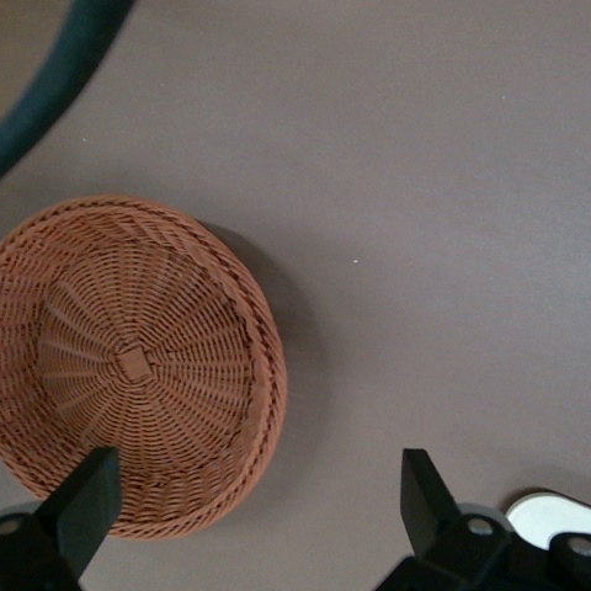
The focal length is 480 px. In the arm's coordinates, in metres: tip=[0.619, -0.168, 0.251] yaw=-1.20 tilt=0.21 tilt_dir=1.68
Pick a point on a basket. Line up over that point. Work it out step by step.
Basket: pixel (120, 329)
Where the gripper would land: (343, 330)
Error right in the picture ≈ -0.199 m
Error up in the picture ≈ 0.000 m
Picture right, in the arm's axes = (cos(yaw), sin(yaw)) = (cos(-1.20), sin(-1.20)) = (0.362, -0.932)
Picture up, in the arm's axes = (-sin(yaw), cos(yaw)) = (0.932, 0.362)
Move = error right × picture right + error up × picture up = -0.199 × (0.362, -0.932) + 0.000 × (0.932, 0.362) = (-0.072, 0.185) m
New position = tip + move = (0.619, -0.168) + (-0.072, 0.185) = (0.547, 0.017) m
Distance to move = √((-0.072)² + 0.185²) = 0.199 m
Lined up already (within 0.02 m)? 0.199 ≥ 0.02, so no
